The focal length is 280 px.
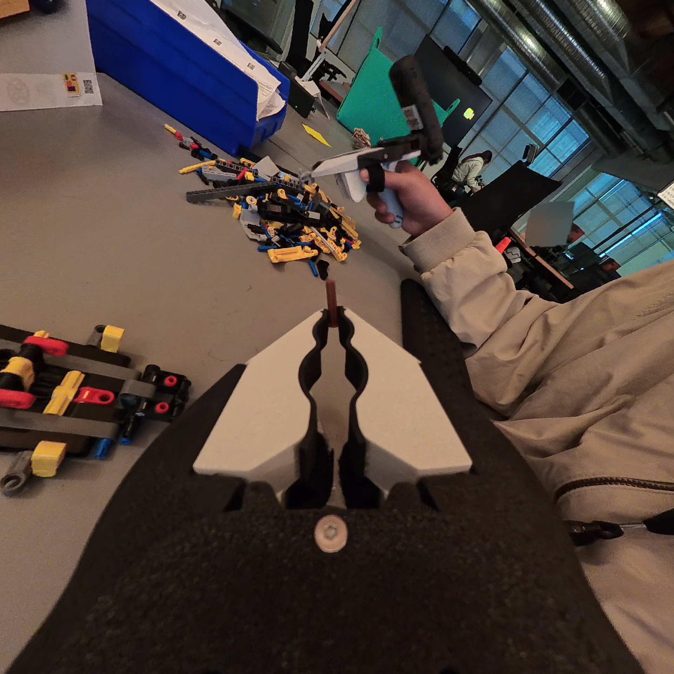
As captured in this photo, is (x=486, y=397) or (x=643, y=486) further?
(x=486, y=397)

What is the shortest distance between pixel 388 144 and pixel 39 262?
39.5cm

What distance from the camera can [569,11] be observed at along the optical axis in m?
3.408

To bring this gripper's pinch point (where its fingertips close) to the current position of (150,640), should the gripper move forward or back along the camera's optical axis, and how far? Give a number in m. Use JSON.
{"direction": "back", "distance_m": 0.114}

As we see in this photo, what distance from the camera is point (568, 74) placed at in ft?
15.093

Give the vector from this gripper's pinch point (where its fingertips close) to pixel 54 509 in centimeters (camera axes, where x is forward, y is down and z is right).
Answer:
(-3.1, 8.9, -12.2)

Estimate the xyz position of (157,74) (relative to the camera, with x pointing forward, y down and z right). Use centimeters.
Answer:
(36.9, -34.3, -23.4)

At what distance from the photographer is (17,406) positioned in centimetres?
11.9

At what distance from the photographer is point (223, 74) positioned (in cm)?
35.8

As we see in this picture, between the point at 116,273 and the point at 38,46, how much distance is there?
23.7 centimetres

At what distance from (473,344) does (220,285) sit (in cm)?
35.7

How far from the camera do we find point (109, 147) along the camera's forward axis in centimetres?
28.9

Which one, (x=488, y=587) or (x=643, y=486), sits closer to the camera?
(x=488, y=587)

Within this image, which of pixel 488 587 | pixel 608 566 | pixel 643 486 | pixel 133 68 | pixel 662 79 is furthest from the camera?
pixel 662 79

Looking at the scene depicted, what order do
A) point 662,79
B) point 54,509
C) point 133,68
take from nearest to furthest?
point 54,509 → point 133,68 → point 662,79

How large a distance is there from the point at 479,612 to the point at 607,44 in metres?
5.909

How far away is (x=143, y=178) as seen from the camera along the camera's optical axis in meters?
0.287

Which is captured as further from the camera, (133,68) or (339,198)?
(339,198)

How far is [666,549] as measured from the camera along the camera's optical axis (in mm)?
198

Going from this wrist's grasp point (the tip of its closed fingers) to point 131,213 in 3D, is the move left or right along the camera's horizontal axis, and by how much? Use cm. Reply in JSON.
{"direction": "left", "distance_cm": 18.1}

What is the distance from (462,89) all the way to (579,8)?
5.093 feet

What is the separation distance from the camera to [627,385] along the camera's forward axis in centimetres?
28.9

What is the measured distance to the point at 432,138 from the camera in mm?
389

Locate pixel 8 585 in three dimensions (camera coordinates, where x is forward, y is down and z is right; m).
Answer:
(0.105, 0.092, -0.122)

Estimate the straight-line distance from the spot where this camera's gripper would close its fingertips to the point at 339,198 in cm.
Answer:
51.5

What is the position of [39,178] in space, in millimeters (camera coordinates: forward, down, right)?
(220, -123, -232)

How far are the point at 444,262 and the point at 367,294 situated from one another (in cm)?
12.8
